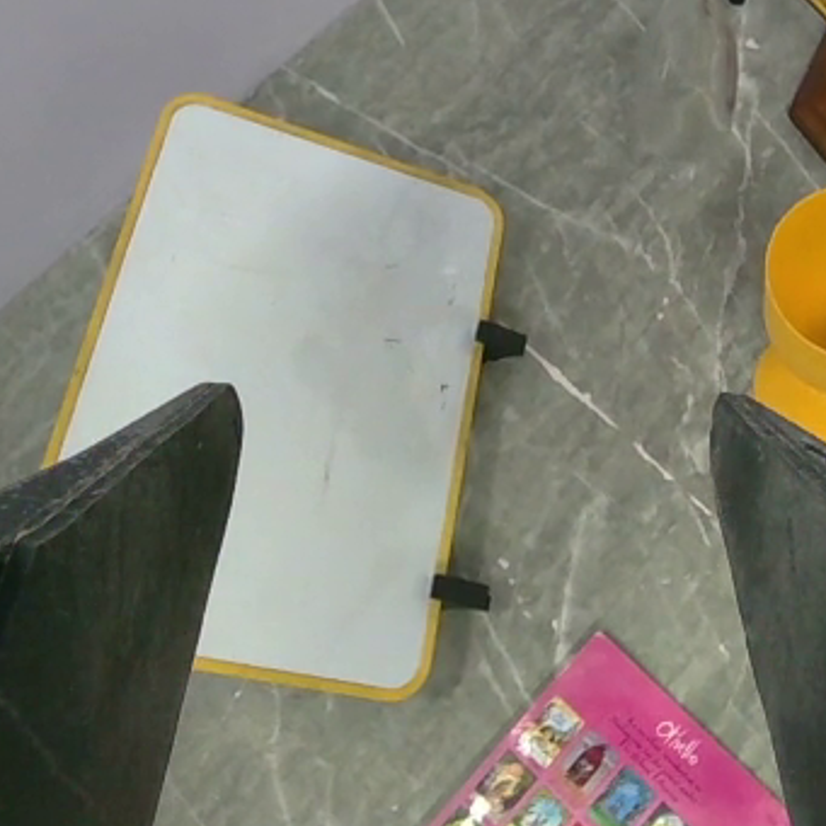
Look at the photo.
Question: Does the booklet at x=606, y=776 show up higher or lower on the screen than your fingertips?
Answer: lower

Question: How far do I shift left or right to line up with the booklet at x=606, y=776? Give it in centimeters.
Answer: 6 cm to the right

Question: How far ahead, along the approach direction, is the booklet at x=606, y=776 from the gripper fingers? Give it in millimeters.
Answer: around 39 mm

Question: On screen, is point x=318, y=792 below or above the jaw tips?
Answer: below

